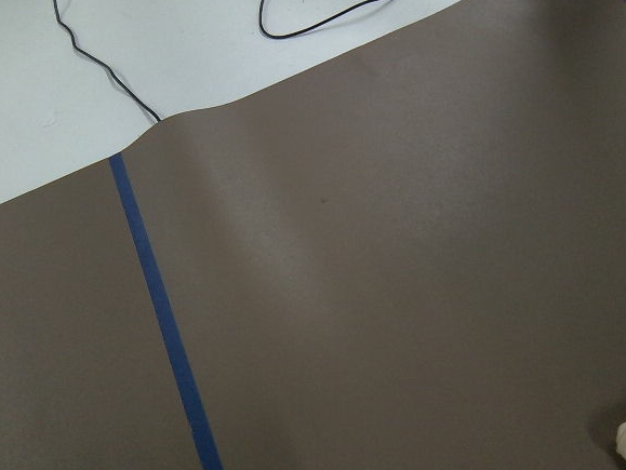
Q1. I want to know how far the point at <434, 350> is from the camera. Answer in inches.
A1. About 10.7 in

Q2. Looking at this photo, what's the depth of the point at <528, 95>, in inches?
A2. About 13.7 in

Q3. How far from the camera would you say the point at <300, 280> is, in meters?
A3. About 0.304 m

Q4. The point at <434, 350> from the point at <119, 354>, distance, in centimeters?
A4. About 18.2 cm

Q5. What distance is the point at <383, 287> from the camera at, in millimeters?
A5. About 294 mm

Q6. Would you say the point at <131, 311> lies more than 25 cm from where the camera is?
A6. Yes

